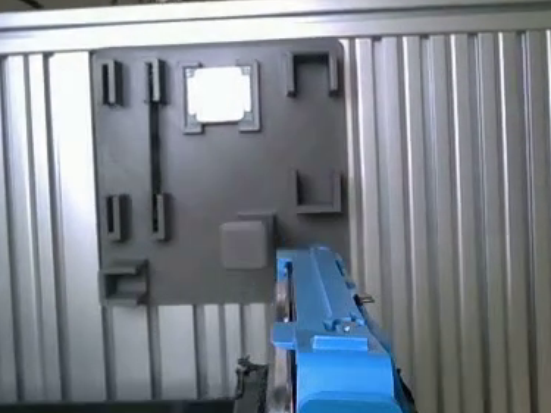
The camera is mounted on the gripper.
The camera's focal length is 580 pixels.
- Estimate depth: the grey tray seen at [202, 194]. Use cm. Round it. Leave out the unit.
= 48
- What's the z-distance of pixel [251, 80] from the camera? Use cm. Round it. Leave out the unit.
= 46
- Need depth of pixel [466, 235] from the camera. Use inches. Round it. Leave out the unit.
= 19
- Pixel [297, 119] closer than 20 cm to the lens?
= no
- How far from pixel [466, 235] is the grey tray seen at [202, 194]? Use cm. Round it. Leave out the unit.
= 22
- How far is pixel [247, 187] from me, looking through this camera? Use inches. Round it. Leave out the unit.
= 19
